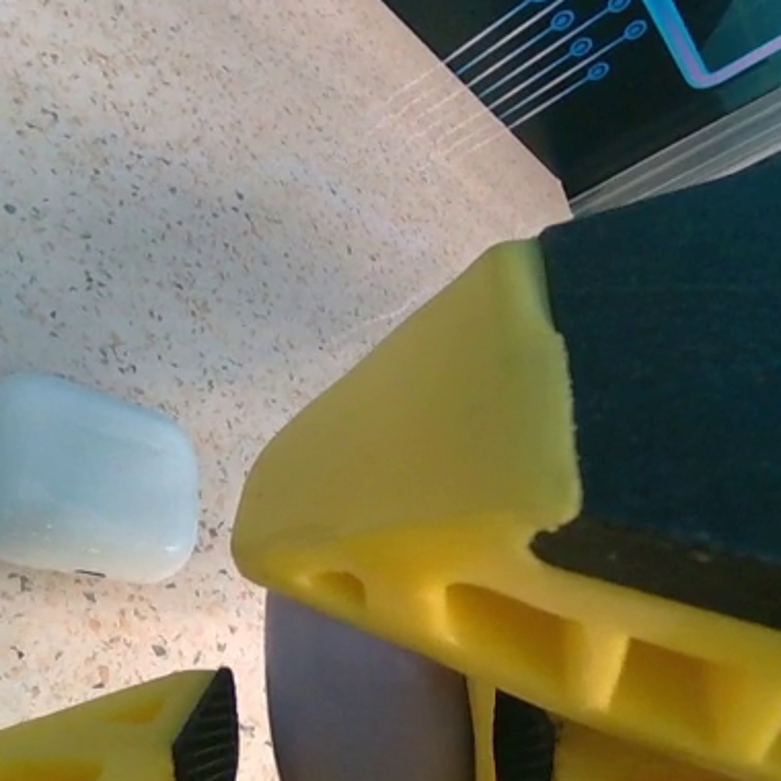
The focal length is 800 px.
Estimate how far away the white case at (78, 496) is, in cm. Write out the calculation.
True size ≈ 4.3 cm
Edges: (68, 571), (93, 389)
Size in pixels = sqrt((93 - 68)^2 + (571 - 389)^2) = 184 px
Depth = focal length * true size / size in pixels = 800 * 4.3 / 184 = 18.7 cm
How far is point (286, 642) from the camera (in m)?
0.07
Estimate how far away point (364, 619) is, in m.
0.07
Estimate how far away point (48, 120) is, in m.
0.24
